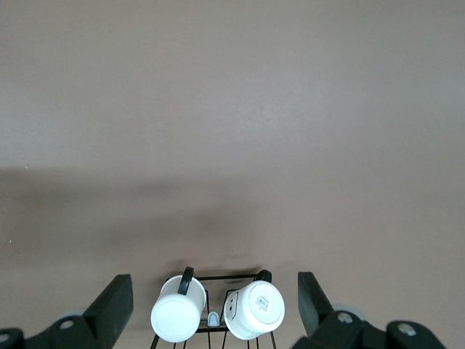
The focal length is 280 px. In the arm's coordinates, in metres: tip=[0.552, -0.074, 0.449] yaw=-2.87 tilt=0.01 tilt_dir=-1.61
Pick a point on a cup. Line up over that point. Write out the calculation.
Cup: at (179, 305)
Where the gripper would land: (226, 181)
Gap right in the image ≈ -0.082 m
Gap up in the image ≈ -0.197 m
Image right, in the arm's axes = (cos(yaw), sin(yaw)) = (cos(-2.87), sin(-2.87)) = (-0.963, -0.268)
Image up, in the arm's axes = (-sin(yaw), cos(yaw)) = (0.268, -0.963)
Move = gap right * image right + gap up * image up = -0.082 * (-0.963, -0.268) + (-0.197) * (0.268, -0.963) = (0.026, 0.212) m
Goal = tip + move = (0.552, -0.074) + (0.026, 0.212) = (0.578, 0.138) m
Length of the move = sqrt(0.026^2 + 0.212^2) = 0.214 m
Lined up already (within 0.02 m)? 0.214 >= 0.02, so no
